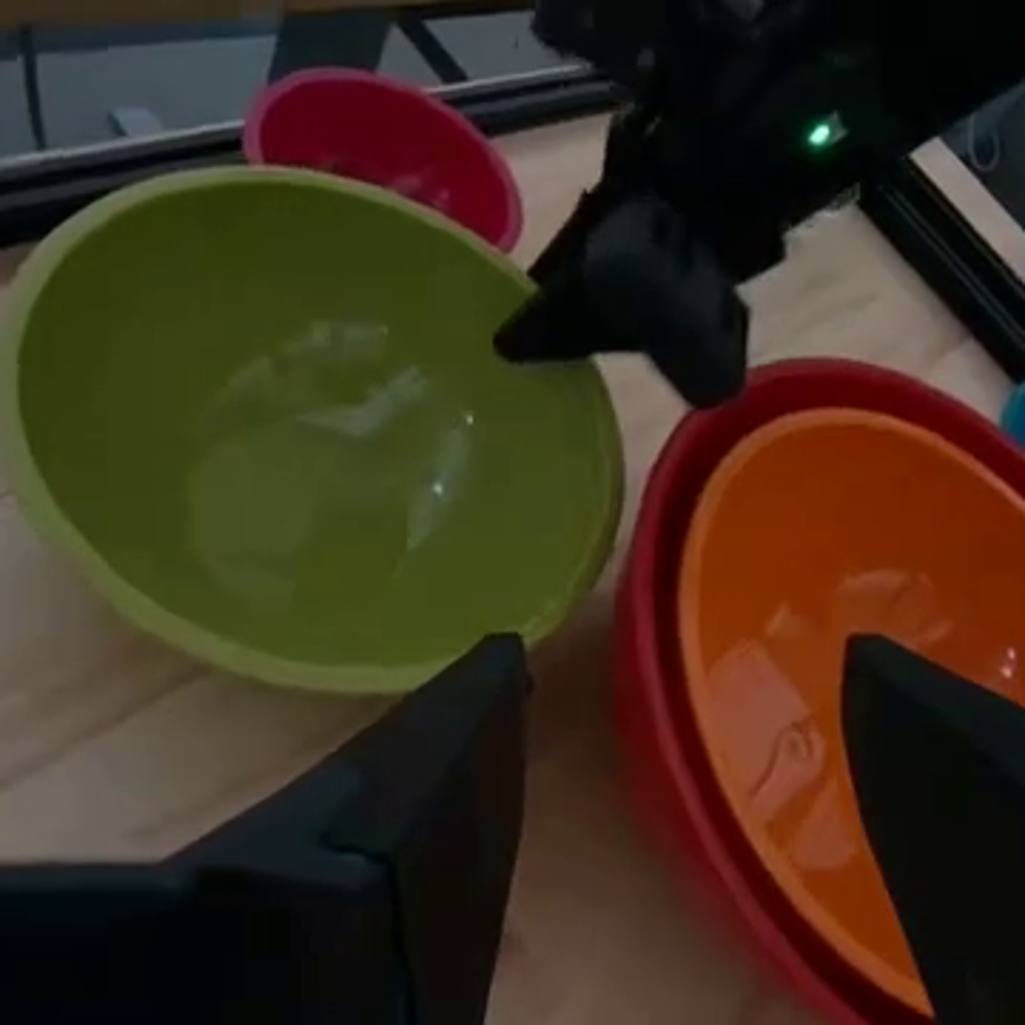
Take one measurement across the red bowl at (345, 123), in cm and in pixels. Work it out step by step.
Physical size ≈ 11.6 cm
Edge pixels: (256, 99), (517, 188)
Size in the image = sqrt((517 - 256)^2 + (188 - 99)^2) = 276 px
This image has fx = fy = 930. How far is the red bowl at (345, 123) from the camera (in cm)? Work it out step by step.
Depth = focal length * physical size / size in the image = 930 * 11.6 / 276 = 39.1 cm
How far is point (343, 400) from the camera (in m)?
0.346
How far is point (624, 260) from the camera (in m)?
0.241
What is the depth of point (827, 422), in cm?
34.7
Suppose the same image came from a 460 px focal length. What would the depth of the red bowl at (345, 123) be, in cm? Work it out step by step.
Depth = focal length * physical size / size in the image = 460 * 11.6 / 276 = 19.3 cm
